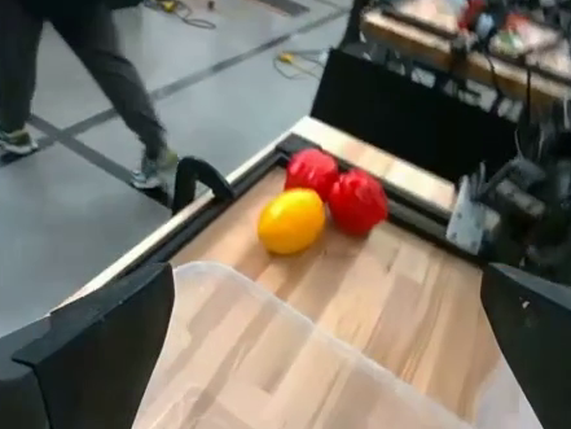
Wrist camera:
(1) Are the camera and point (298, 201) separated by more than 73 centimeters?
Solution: Nope.
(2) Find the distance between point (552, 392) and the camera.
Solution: Point (552, 392) sits about 8 centimeters away.
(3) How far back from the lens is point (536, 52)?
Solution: Estimated at 152 centimeters.
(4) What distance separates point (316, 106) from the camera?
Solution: Approximately 173 centimeters.
